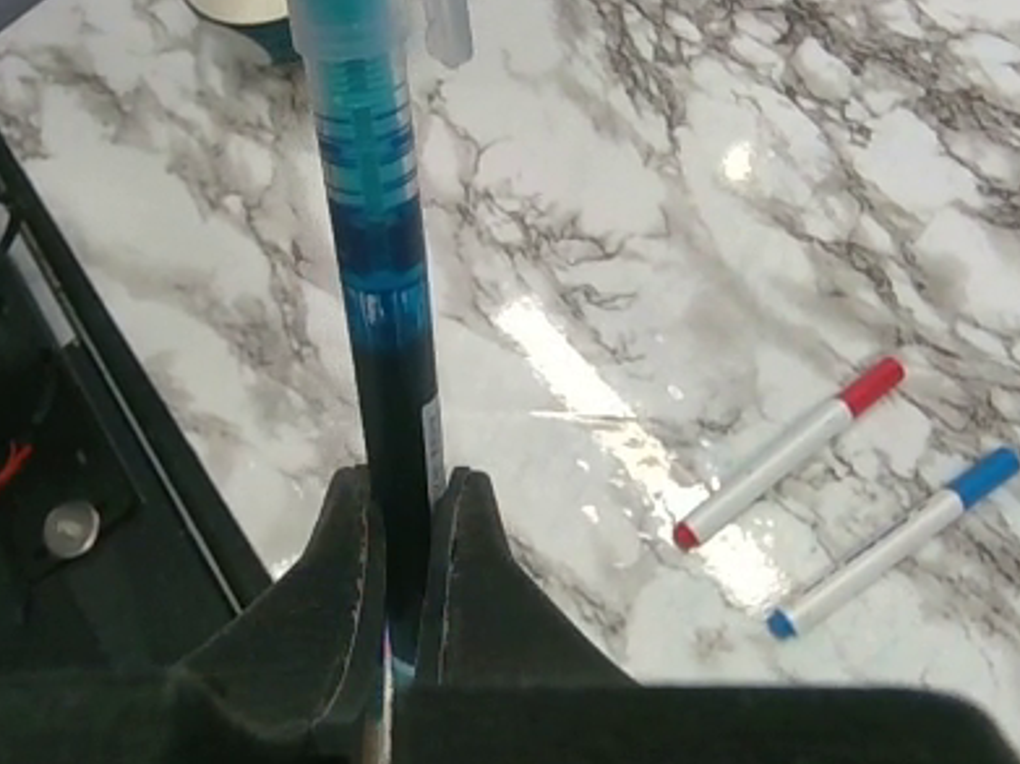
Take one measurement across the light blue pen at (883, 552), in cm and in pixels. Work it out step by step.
True span ≈ 12.4 cm
Edge pixels: (772, 634), (1016, 456)
Apparent span = √((1016 − 772)² + (634 − 456)²) = 302 px
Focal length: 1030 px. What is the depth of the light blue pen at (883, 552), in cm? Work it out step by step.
Distance = focal length × true span / apparent span = 1030 × 12.4 / 302 = 42.3 cm
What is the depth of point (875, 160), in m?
0.49
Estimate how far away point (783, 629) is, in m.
0.41
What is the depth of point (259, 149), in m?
0.57
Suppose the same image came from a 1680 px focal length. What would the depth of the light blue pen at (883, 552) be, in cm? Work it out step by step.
Distance = focal length × true span / apparent span = 1680 × 12.4 / 302 = 69.0 cm
